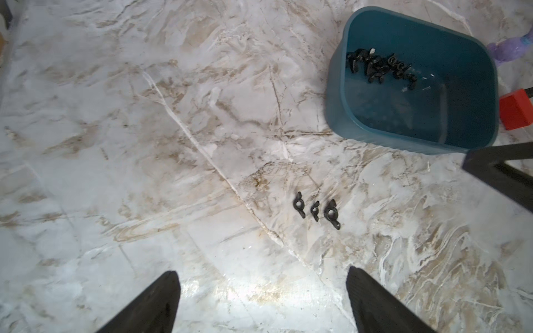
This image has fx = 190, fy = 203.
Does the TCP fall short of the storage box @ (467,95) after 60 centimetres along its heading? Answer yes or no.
no
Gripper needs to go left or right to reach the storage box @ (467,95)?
right
